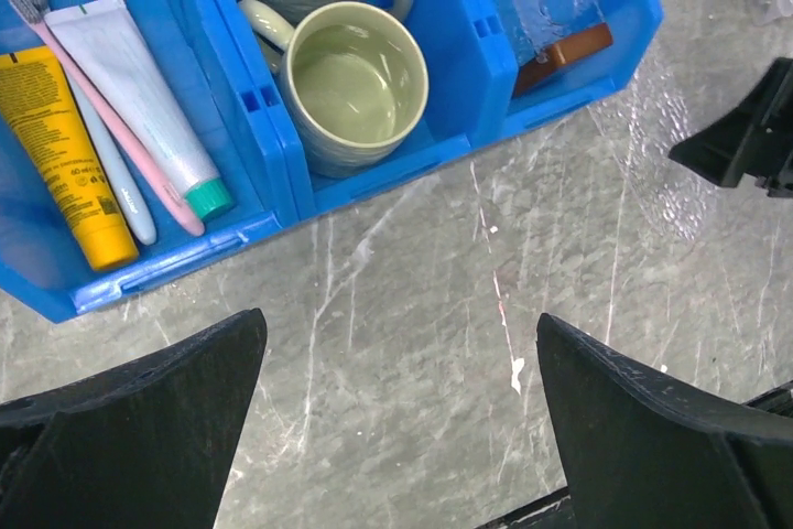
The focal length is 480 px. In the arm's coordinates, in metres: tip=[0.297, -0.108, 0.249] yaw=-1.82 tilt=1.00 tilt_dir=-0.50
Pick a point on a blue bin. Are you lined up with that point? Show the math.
Blue bin: pixel (12, 237)
Spot straight below the gripper: (303, 308)
Gap right in the image ≈ -0.157 m
Gap up in the image ≈ 0.037 m
Image right, in the arm's axes = (cos(yaw), sin(yaw)) = (cos(-1.82), sin(-1.82)) = (-0.247, -0.969)
Image up, in the arm's axes = (-sin(yaw), cos(yaw)) = (0.969, -0.247)
Move = gap right × image right + gap up × image up = -0.157 × (-0.247, -0.969) + 0.037 × (0.969, -0.247) = (0.075, 0.143) m
Goal = tip + move = (0.297, -0.108) + (0.075, 0.143) = (0.372, 0.035) m
Distance to move = √(0.075² + 0.143²) = 0.161 m
Lined up (within 0.02 m)? 0.161 ≥ 0.02, so no
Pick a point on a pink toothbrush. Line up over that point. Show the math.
Pink toothbrush: pixel (167, 193)
Spot straight below the gripper: (303, 308)
Gap right in the image ≈ -0.097 m
Gap up in the image ≈ 0.080 m
Image right, in the arm's axes = (cos(yaw), sin(yaw)) = (cos(-1.82), sin(-1.82)) = (-0.247, -0.969)
Image up, in the arm's axes = (-sin(yaw), cos(yaw)) = (0.969, -0.247)
Move = gap right × image right + gap up × image up = -0.097 × (-0.247, -0.969) + 0.080 × (0.969, -0.247) = (0.101, 0.074) m
Goal = tip + move = (0.297, -0.108) + (0.101, 0.074) = (0.398, -0.034) m
Distance to move = √(0.101² + 0.074²) = 0.125 m
Lined up already (within 0.02 m)? 0.125 ≥ 0.02, so no
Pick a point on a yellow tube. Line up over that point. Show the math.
Yellow tube: pixel (22, 77)
Spot straight below the gripper: (303, 308)
Gap right in the image ≈ -0.182 m
Gap up in the image ≈ 0.147 m
Image right, in the arm's axes = (cos(yaw), sin(yaw)) = (cos(-1.82), sin(-1.82)) = (-0.247, -0.969)
Image up, in the arm's axes = (-sin(yaw), cos(yaw)) = (0.969, -0.247)
Move = gap right × image right + gap up × image up = -0.182 × (-0.247, -0.969) + 0.147 × (0.969, -0.247) = (0.187, 0.140) m
Goal = tip + move = (0.297, -0.108) + (0.187, 0.140) = (0.484, 0.032) m
Distance to move = √(0.187² + 0.140²) = 0.234 m
Lined up already (within 0.02 m)? 0.234 ≥ 0.02, so no
